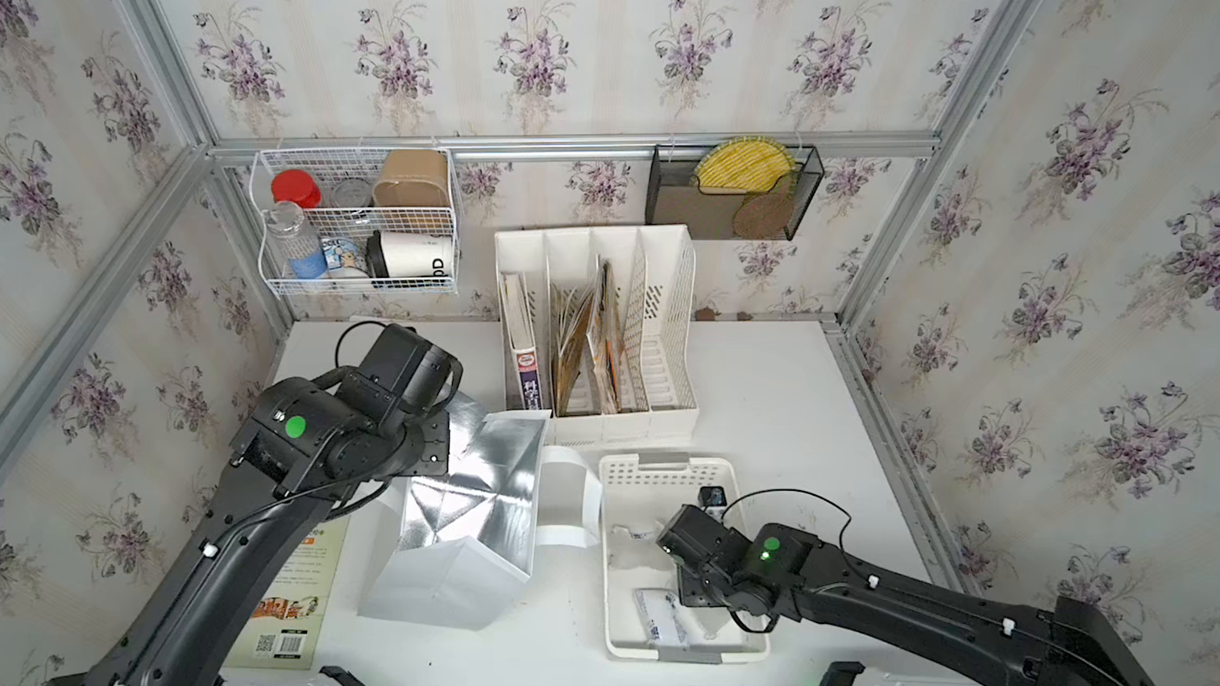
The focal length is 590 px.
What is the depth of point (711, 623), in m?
0.838
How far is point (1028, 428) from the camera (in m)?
0.855
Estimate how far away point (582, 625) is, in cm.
84.0
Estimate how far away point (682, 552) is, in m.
0.650
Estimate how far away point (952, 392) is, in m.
0.994
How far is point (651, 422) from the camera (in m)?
0.989
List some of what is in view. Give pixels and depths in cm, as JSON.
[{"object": "colourful human history book", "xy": [607, 364], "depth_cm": 91.2}]
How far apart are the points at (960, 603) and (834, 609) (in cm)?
9.6
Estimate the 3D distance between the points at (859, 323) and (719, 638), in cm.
76.7
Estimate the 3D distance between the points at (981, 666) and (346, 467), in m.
0.501
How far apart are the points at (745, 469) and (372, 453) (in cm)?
74.6
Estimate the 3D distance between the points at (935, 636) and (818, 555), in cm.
11.0
